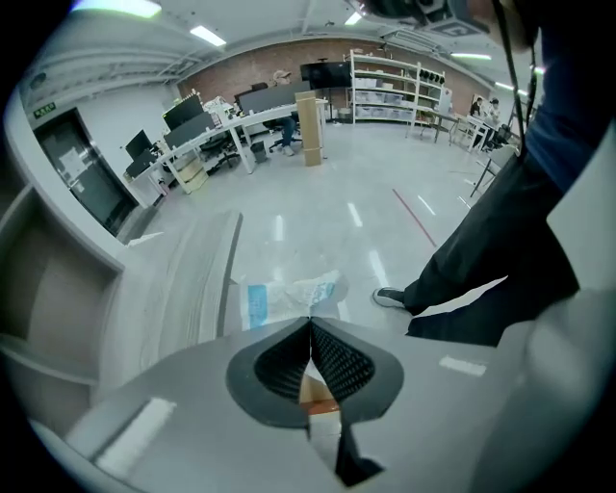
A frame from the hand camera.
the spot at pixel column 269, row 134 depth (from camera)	3.38 metres.
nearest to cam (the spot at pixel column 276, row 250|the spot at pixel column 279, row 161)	The spot at pixel column 276, row 250.
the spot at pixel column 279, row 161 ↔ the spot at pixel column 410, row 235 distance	2.08 metres.
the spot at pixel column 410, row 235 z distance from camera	0.97 metres.
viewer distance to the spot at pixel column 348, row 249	0.98 metres.
